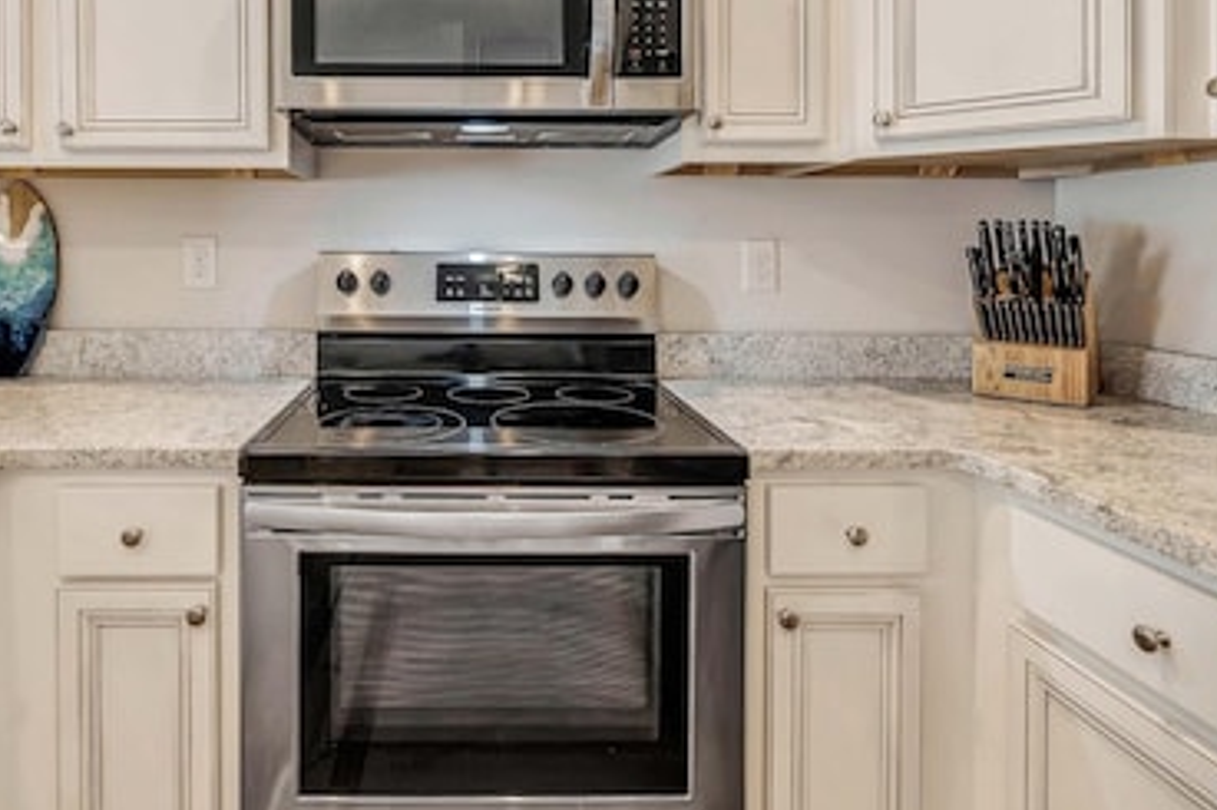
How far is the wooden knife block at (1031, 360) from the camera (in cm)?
185.9
